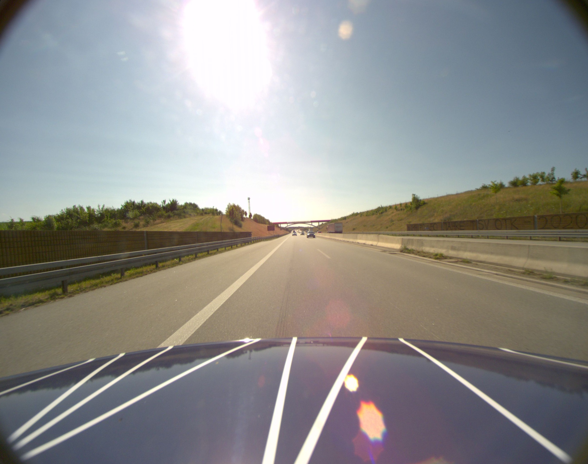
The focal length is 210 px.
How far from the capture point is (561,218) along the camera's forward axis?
17.3 m

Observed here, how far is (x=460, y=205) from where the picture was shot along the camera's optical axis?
4058 cm

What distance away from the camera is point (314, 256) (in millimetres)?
13034

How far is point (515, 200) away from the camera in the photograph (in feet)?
98.7

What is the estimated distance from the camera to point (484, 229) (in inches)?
962

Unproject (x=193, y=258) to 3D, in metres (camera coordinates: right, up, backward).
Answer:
(-7.01, -1.67, -14.28)

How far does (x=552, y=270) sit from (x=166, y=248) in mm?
16988

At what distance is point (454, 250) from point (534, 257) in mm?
3087

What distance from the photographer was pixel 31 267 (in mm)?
6383

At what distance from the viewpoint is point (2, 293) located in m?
4.55

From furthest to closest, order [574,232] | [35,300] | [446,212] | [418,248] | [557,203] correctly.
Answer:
[446,212]
[557,203]
[574,232]
[418,248]
[35,300]

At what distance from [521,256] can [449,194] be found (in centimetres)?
5773

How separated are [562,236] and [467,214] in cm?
1924

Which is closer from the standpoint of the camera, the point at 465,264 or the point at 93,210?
the point at 465,264

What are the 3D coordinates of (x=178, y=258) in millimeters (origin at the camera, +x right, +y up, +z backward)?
(-6730, -1410, -11957)

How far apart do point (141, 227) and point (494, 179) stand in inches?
2587

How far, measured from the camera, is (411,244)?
12.9m

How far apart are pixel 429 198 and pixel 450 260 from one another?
202 ft

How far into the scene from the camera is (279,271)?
28.2 ft

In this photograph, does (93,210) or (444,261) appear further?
(93,210)

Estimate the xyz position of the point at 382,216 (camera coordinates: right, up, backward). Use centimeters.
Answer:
(3226, 639, -7617)

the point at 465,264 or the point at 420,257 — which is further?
the point at 420,257

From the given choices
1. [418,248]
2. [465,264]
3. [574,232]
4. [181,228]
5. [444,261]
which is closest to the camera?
[465,264]
